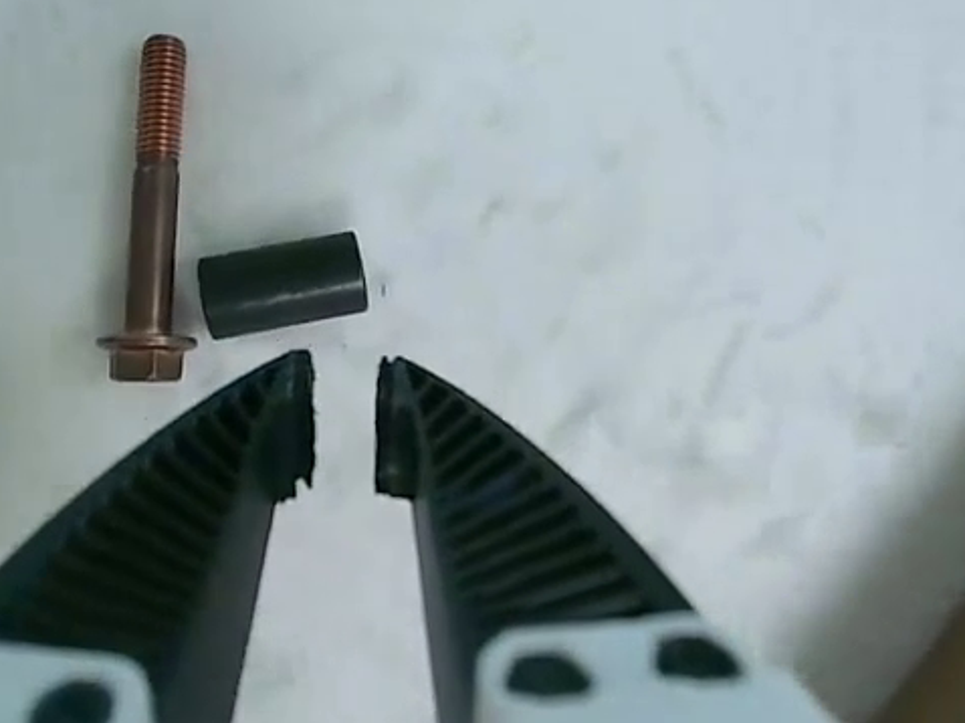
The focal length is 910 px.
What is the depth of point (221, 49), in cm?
20.9
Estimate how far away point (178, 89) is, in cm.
20.1
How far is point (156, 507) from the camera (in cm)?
10.0
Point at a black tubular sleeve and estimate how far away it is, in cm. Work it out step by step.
Pixel: (283, 287)
Opposite edges: (200, 300), (363, 269)
Apparent size = √((363 − 200)² + (300 − 269)²) = 166 px
True size ≈ 3.5 cm
Distance = focal length × true size ÷ apparent size = 910 × 3.5 ÷ 166 = 19.2 cm
